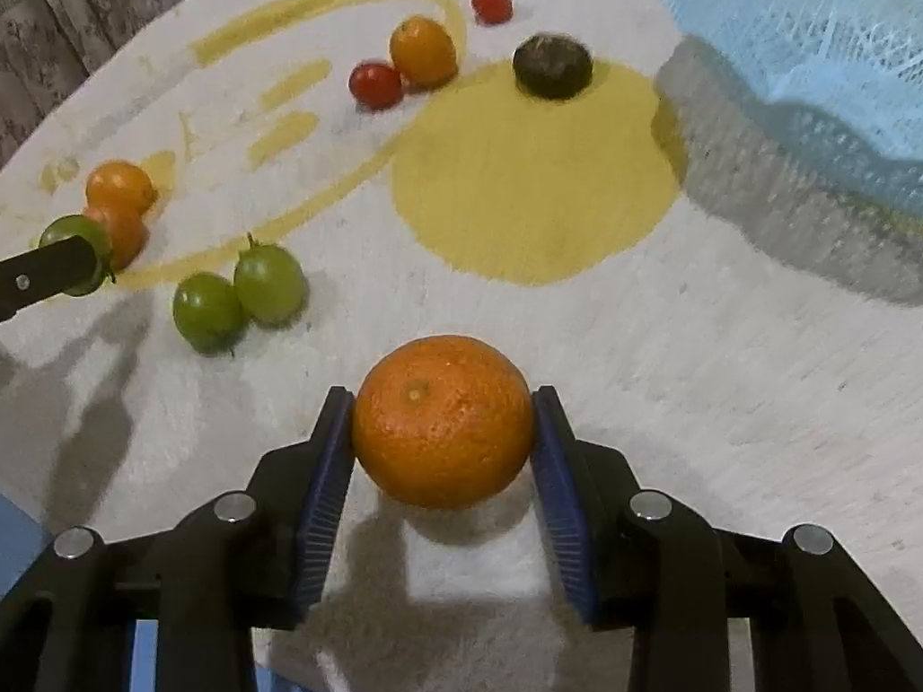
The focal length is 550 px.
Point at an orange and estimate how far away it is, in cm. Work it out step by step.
Location: (445, 407)
Endpoints: (353, 422), (532, 422)
Apparent size = 532 - 353 = 179 px
Actual size ≈ 3.6 cm
Distance from the camera = focal length · actual size / apparent size = 550 · 3.6 / 179 = 11.1 cm
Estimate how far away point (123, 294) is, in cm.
25.0
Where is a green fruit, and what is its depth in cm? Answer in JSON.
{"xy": [211, 319], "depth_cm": 19.9}
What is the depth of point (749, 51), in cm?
22.2
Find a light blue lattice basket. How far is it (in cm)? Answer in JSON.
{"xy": [845, 35], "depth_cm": 21.7}
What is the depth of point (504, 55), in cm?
30.2
